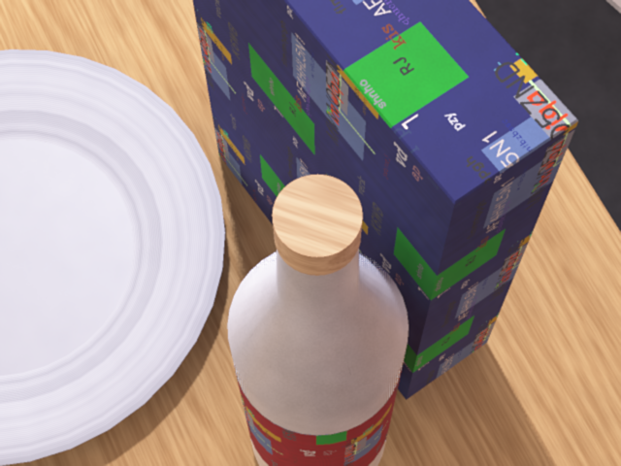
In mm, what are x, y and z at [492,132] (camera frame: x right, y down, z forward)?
(67, -37, 450)

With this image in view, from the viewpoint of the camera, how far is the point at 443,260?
1.617 feet

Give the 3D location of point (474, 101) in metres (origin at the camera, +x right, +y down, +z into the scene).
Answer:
(0.062, -0.049, 0.455)

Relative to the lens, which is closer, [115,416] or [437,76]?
[437,76]

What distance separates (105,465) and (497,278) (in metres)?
0.25

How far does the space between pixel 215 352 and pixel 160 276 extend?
0.06m

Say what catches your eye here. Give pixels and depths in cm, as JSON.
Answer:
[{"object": "box", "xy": [399, 140], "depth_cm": 45.1}]

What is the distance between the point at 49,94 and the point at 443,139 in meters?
0.37

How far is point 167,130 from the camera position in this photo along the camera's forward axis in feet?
2.42

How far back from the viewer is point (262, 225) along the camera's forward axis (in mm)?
730

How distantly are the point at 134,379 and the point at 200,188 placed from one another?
4.76 inches

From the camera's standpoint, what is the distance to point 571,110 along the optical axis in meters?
1.64

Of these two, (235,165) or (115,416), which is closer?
(115,416)

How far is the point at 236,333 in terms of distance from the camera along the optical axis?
1.638ft

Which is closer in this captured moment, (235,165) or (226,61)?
(226,61)

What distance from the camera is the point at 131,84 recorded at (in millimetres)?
747

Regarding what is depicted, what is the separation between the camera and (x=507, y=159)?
445 millimetres

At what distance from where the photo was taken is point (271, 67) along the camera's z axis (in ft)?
1.78
